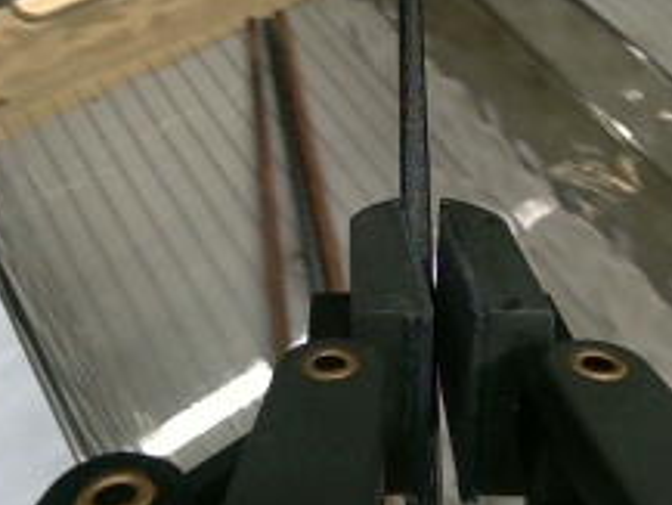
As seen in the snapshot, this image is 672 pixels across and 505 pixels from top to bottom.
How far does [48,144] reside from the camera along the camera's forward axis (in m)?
0.264

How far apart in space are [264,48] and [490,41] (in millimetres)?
113

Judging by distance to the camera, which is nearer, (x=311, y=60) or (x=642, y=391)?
(x=642, y=391)

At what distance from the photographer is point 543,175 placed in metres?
0.224

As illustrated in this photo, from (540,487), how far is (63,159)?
23.4 centimetres

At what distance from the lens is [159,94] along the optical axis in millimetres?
275

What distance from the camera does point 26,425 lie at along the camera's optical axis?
0.217m

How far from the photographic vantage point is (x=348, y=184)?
0.843 feet

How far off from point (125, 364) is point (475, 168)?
14.3 centimetres

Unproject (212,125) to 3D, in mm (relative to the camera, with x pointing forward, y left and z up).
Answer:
(268, 49, 51)

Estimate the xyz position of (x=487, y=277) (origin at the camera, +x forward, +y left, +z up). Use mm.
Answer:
(82, -19, -3)

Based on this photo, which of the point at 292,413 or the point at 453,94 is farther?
the point at 453,94

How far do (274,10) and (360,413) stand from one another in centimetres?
26.4

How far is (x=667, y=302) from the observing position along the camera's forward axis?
0.772 feet

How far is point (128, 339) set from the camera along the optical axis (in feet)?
0.756

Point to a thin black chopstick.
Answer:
(407,29)

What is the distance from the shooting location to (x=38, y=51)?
0.264 m

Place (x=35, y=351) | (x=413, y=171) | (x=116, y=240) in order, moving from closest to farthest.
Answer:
1. (x=413, y=171)
2. (x=35, y=351)
3. (x=116, y=240)
